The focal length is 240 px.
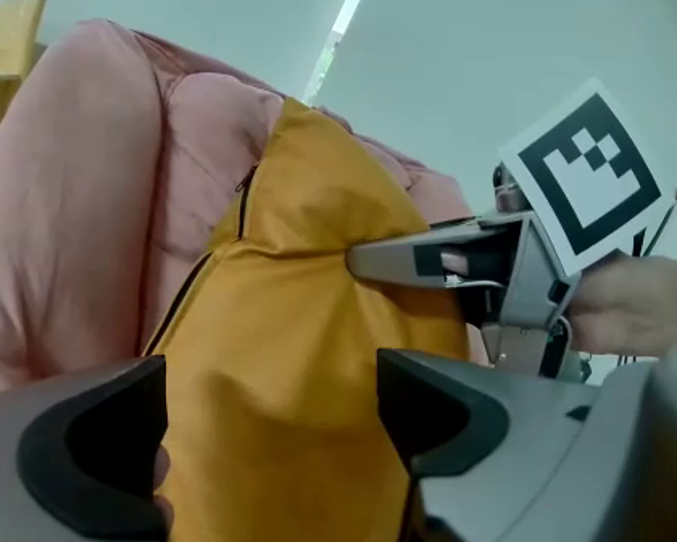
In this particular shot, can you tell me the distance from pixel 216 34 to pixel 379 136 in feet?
1.778

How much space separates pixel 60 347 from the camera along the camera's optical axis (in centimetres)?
9.9

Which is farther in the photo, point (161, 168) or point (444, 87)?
point (444, 87)

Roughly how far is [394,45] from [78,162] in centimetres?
69.9

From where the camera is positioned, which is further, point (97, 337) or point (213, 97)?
point (213, 97)

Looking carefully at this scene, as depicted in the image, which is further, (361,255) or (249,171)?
(249,171)

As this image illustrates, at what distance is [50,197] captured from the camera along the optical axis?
0.271ft

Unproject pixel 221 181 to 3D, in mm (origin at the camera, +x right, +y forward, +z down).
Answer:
(-114, 211, -89)

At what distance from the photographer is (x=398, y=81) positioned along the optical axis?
1.717ft

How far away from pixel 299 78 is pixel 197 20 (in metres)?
0.362

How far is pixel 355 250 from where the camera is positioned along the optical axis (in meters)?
0.175

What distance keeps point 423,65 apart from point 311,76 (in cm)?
29.0

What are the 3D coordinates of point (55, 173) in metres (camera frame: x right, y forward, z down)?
(-0.183, 0.083, -0.061)

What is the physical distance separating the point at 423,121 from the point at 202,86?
572 mm

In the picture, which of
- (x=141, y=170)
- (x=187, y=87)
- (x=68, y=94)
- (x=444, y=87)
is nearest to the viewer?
(x=68, y=94)

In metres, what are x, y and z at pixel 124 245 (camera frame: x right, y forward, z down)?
(-0.176, 0.153, -0.017)

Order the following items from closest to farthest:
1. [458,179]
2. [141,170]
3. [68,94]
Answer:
[68,94], [141,170], [458,179]

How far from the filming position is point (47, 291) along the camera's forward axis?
8.7 centimetres

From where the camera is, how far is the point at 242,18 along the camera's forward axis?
1.359ft

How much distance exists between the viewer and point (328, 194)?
0.176m

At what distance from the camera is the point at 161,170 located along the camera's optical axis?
0.188 m

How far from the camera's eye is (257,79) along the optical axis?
0.774 feet

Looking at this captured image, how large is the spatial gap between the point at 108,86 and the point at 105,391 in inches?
9.09
